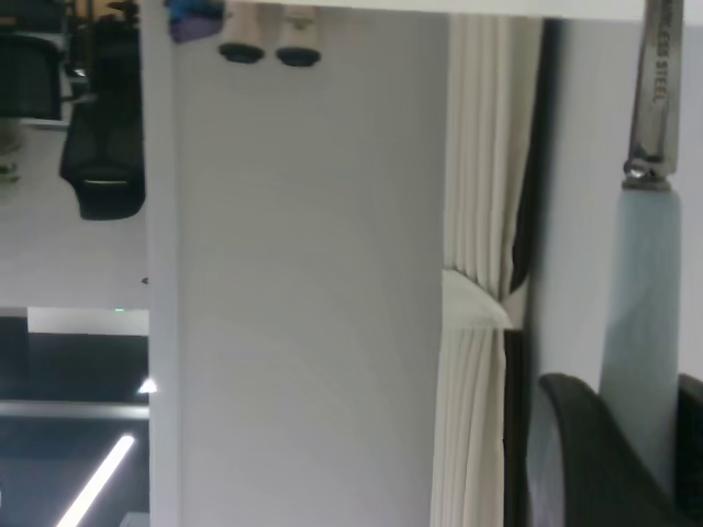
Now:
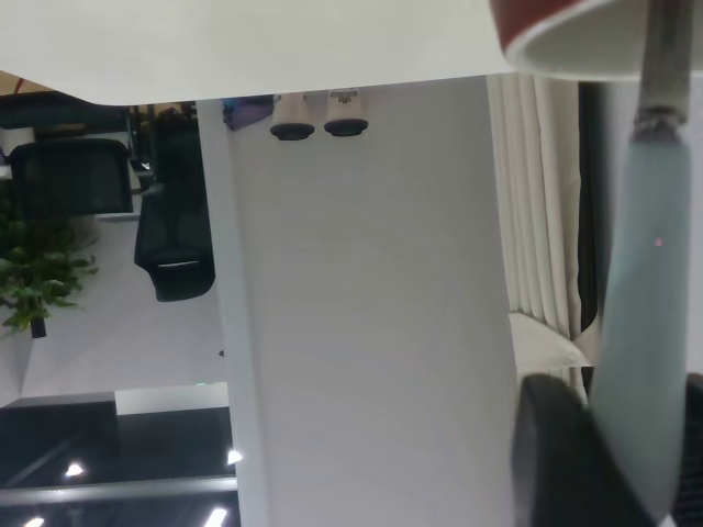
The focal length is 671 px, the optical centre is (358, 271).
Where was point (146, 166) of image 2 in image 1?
[80, 72]
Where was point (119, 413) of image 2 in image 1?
[30, 330]
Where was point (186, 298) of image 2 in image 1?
[111, 218]
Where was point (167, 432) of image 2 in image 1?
[80, 354]
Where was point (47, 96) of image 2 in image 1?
out of view
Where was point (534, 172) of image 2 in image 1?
[485, 130]
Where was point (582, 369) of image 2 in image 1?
[505, 331]
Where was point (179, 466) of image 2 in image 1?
[90, 389]
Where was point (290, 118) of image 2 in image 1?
[241, 38]
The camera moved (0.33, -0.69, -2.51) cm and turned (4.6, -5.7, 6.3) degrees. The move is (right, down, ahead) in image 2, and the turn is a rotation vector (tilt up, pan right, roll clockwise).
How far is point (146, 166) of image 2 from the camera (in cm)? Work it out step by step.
Match in image 1: (80, 72)
Lens distortion: small
Without the rotation = (80, 72) rotated by (-4.6, 5.7, -6.3) degrees = (144, 161)
Parallax in y = 161 − 166 = -5 px, too small to triangulate
Depth ≈ 272.4 cm
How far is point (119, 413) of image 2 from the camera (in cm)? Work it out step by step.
Match in image 1: (30, 330)
Lens distortion: small
Without the rotation = (30, 330) rotated by (-4.6, 5.7, -6.3) degrees = (117, 412)
Parallax in x = 117 − 119 = -2 px, too small to triangulate
Depth ≈ 441.4 cm
